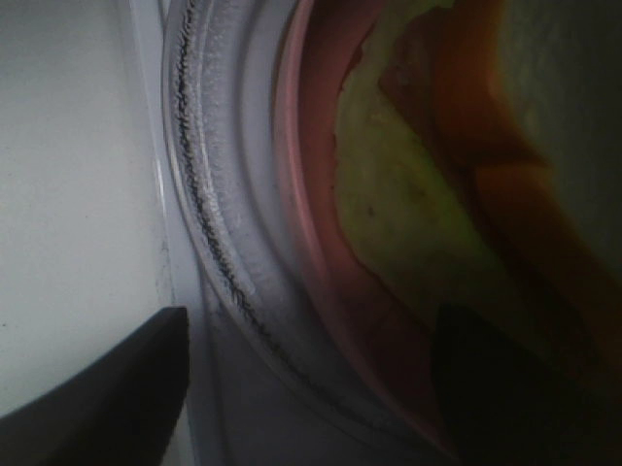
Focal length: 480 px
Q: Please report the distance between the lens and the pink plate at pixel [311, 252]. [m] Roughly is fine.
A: approximately 0.12 m
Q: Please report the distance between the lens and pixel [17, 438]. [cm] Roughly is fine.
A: approximately 6 cm
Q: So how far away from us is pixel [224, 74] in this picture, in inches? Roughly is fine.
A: approximately 6 in
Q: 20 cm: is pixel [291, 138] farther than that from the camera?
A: no
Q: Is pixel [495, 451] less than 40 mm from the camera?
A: no
